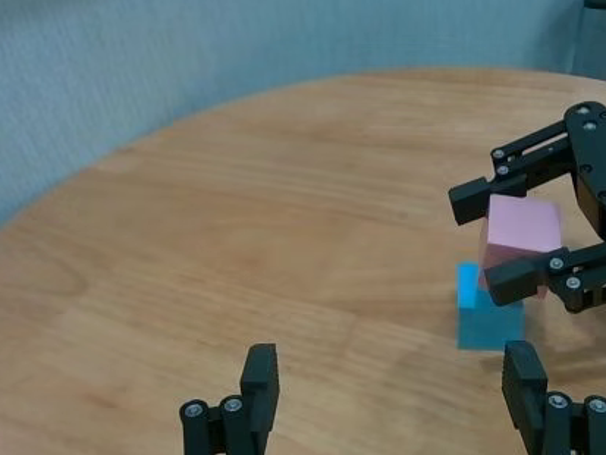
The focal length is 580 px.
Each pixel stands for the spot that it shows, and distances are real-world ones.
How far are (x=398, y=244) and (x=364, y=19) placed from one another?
0.423m

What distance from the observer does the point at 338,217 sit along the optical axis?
37.5 centimetres

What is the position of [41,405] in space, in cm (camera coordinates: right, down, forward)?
(-12.8, 8.8, 29.9)

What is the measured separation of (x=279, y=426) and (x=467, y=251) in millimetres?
146

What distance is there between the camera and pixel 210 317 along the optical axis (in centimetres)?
32.5

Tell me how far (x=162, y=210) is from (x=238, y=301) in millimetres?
116

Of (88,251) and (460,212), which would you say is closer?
(460,212)

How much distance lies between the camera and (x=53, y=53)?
0.429 meters

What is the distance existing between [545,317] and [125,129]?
0.367 metres

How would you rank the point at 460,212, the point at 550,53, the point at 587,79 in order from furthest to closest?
the point at 550,53 > the point at 587,79 > the point at 460,212

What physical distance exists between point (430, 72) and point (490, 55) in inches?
20.25

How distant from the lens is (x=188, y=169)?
45.1cm

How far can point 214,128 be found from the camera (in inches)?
19.51

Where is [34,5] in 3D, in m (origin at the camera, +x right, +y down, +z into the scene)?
(-0.185, -0.154, 0.407)

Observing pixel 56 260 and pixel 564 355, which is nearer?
pixel 564 355

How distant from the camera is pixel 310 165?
1.402 feet

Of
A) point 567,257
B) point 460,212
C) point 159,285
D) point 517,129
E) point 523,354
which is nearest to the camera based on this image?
point 523,354

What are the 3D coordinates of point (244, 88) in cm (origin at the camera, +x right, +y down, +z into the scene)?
(-5.8, -13.8, 57.5)

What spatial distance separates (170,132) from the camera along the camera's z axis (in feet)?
1.642

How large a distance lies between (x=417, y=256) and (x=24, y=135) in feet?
0.984

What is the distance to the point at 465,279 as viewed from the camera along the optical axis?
0.896 ft

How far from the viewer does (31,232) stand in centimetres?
41.8

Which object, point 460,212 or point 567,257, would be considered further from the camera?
point 460,212
